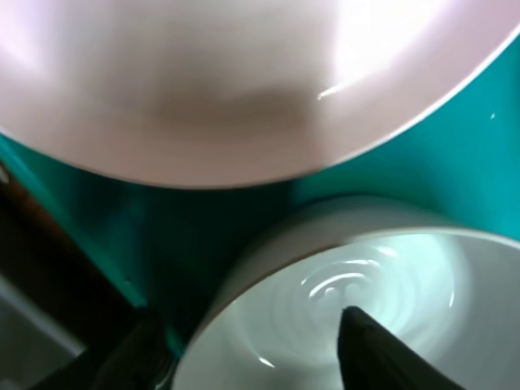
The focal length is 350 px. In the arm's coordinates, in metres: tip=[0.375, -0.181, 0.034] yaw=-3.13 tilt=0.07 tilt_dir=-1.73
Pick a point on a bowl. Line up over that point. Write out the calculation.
Bowl: at (392, 286)
Spot straight below the gripper: (249, 268)
Gap right in the image ≈ 0.054 m
Gap up in the image ≈ -0.014 m
Image right, in the arm's axes = (cos(yaw), sin(yaw)) = (cos(-3.13), sin(-3.13)) = (-1.000, -0.012)
Image up, in the arm's axes = (-sin(yaw), cos(yaw)) = (0.012, -1.000)
Move = gap right × image right + gap up × image up = 0.054 × (-1.000, -0.012) + (-0.014) × (0.012, -1.000) = (-0.054, 0.013) m
Target = tip + move = (0.375, -0.181) + (-0.054, 0.013) = (0.321, -0.168) m
Length of the move = √((-0.054)² + 0.013²) = 0.056 m
Lined up before the move (within 0.02 m)? 0.056 ≥ 0.02, so no
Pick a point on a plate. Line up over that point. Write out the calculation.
Plate: at (231, 87)
Spot straight below the gripper: (249, 268)
Gap right in the image ≈ -0.006 m
Gap up in the image ≈ 0.058 m
Image right, in the arm's axes = (cos(yaw), sin(yaw)) = (cos(-3.13), sin(-3.13)) = (-1.000, -0.012)
Image up, in the arm's axes = (-sin(yaw), cos(yaw)) = (0.012, -1.000)
Move = gap right × image right + gap up × image up = -0.006 × (-1.000, -0.012) + 0.058 × (0.012, -1.000) = (0.007, -0.058) m
Target = tip + move = (0.375, -0.181) + (0.007, -0.058) = (0.382, -0.239) m
Length of the move = √(0.007² + (-0.058)²) = 0.058 m
Lined up before the move (within 0.02 m)? 0.058 ≥ 0.02, so no
